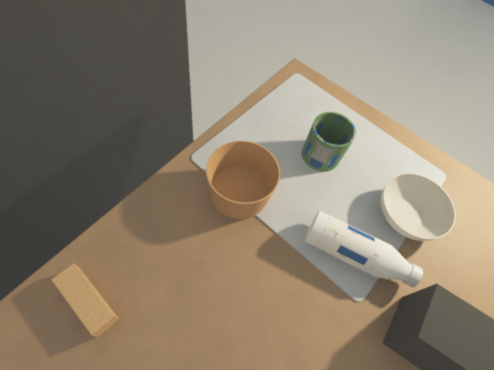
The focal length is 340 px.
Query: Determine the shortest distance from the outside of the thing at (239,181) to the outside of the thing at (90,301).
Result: about 19 centimetres
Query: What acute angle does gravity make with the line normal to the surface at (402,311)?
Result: about 90°
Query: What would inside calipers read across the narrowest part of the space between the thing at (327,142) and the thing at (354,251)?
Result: about 9 centimetres
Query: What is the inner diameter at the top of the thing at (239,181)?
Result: about 10 centimetres
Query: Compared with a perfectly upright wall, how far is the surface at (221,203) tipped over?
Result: about 5°
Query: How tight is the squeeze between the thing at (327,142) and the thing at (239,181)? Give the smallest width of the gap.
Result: about 7 centimetres
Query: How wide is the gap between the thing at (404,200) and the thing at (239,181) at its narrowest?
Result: about 17 centimetres
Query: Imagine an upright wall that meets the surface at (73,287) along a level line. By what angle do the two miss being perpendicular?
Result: about 0°
